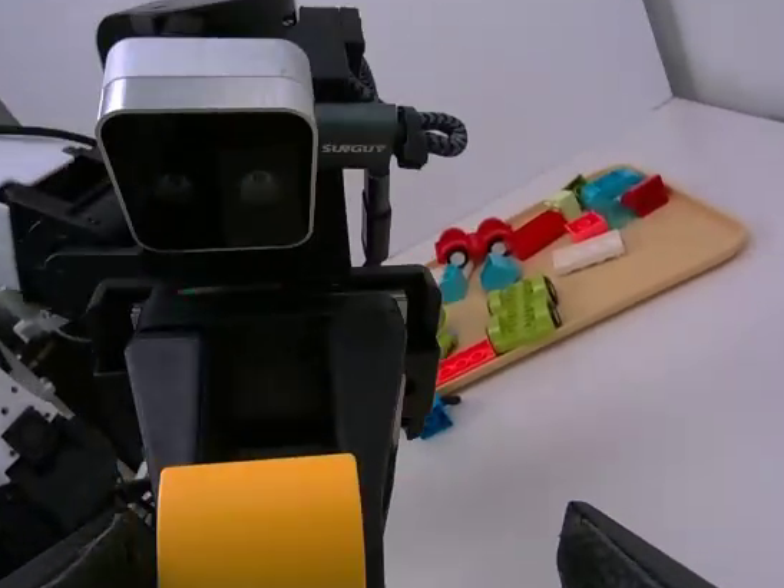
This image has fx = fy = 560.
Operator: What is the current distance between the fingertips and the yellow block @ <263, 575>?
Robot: Roughly 1.9 cm
